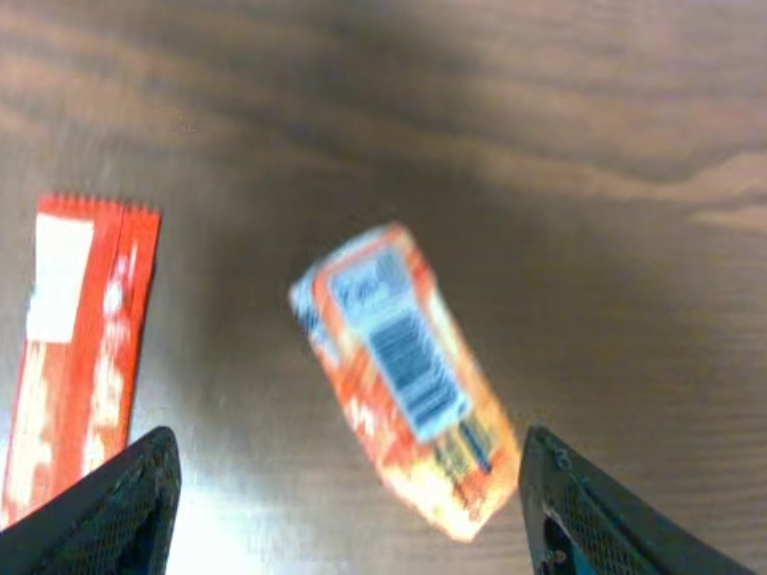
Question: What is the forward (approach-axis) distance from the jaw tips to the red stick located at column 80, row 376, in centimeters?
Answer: 5.4 cm

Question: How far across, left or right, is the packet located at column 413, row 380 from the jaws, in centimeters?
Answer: right: 1.6 cm

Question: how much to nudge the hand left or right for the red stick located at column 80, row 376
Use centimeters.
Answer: left: 7.7 cm

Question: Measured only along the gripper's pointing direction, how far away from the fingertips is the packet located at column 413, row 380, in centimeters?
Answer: 3.2 cm

